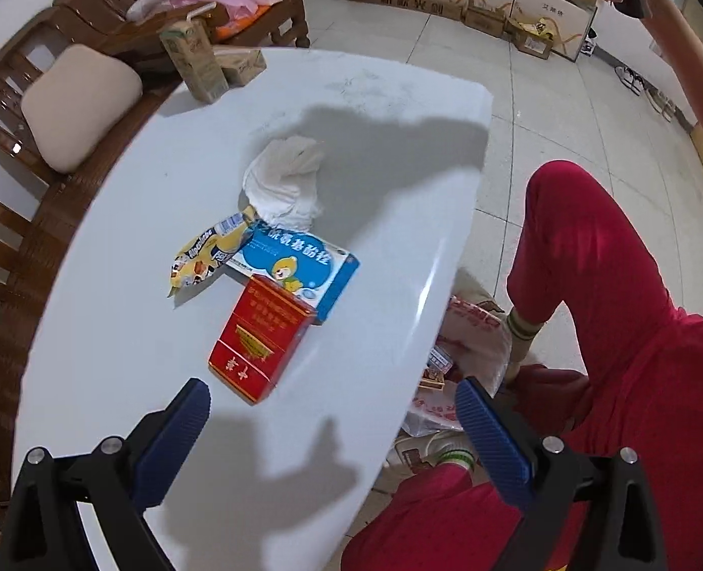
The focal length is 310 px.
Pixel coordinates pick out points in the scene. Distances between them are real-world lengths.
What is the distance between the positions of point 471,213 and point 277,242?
190mm

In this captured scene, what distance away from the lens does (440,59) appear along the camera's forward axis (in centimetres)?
111.9

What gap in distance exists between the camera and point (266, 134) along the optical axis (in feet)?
1.072

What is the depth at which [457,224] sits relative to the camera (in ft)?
0.934

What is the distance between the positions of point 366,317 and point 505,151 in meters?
0.998

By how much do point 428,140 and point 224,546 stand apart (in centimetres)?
47.3

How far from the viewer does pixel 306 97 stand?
1.125 feet

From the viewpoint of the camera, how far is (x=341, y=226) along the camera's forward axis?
28.5cm

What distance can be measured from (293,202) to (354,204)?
0.191ft

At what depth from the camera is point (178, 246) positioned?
290 millimetres

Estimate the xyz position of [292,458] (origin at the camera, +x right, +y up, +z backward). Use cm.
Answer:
(-4.8, -14.4, -22.7)

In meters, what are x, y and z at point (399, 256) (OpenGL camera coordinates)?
(0.043, 0.026, -0.275)

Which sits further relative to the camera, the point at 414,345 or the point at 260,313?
the point at 414,345

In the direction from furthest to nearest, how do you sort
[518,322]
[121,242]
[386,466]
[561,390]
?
[386,466] > [518,322] > [561,390] > [121,242]

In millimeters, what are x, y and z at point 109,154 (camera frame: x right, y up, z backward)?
(-721, 406, -665)

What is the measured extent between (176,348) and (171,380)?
3.2 cm

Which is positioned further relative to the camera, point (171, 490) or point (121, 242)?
point (121, 242)

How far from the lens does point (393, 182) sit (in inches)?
11.70

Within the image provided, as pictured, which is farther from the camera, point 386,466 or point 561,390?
point 386,466

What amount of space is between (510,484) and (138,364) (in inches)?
12.70

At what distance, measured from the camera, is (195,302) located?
27.0 centimetres

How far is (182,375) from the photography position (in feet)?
0.819

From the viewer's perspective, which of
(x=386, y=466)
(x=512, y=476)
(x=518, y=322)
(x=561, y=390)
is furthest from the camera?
(x=386, y=466)
